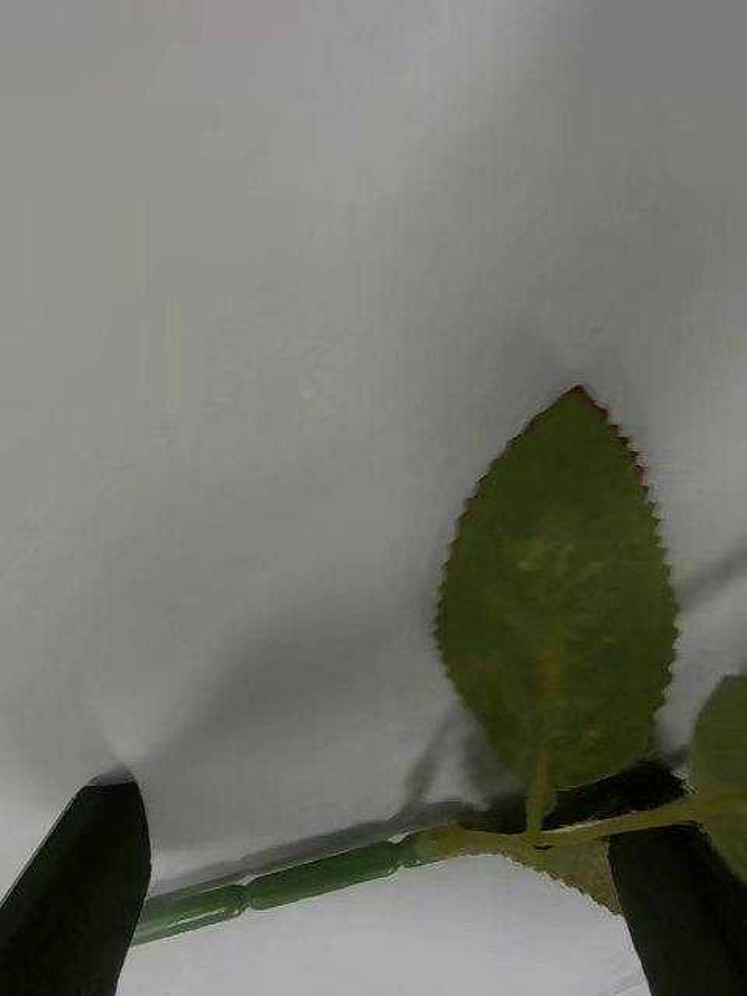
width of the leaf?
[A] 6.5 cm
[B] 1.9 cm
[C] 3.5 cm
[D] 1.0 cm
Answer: C
